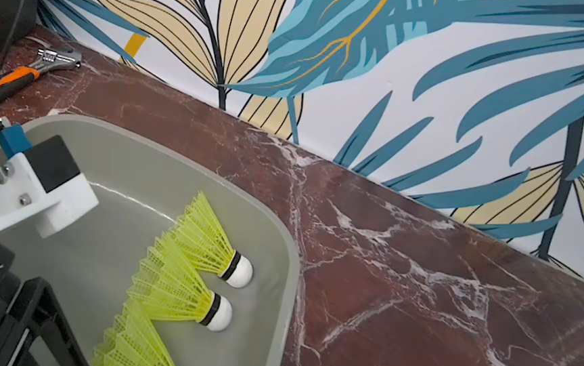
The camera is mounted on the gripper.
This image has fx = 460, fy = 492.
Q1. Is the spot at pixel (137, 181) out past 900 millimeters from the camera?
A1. nope

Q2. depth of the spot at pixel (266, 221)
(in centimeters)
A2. Looks like 39.2 centimeters.

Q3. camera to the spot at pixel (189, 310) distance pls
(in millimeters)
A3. Maybe 331 millimeters.

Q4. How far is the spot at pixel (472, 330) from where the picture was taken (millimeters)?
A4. 496 millimeters, roughly.

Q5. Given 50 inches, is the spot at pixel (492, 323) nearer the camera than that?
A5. yep

